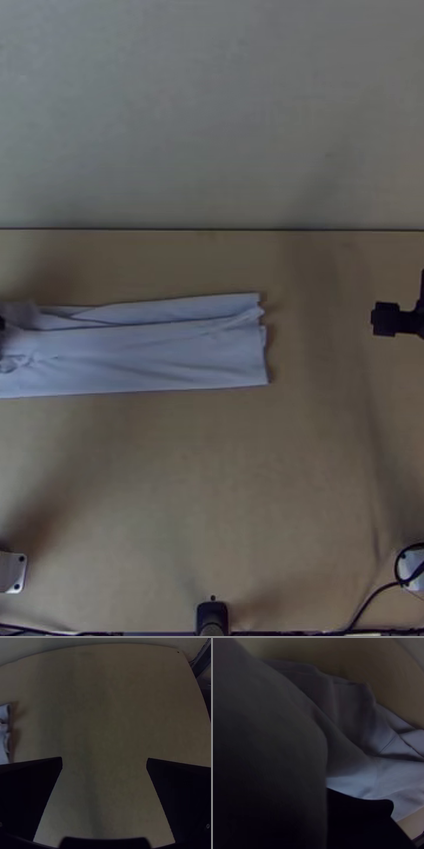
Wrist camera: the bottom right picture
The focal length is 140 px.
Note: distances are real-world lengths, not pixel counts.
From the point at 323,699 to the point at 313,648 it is 78 mm.
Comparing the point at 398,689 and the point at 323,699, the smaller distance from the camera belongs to the point at 323,699.
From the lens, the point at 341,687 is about 134 mm away.
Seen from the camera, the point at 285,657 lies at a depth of 125 mm.
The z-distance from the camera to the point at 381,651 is 188 mm.
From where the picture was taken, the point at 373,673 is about 174 mm away.
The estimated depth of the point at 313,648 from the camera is 137 mm.
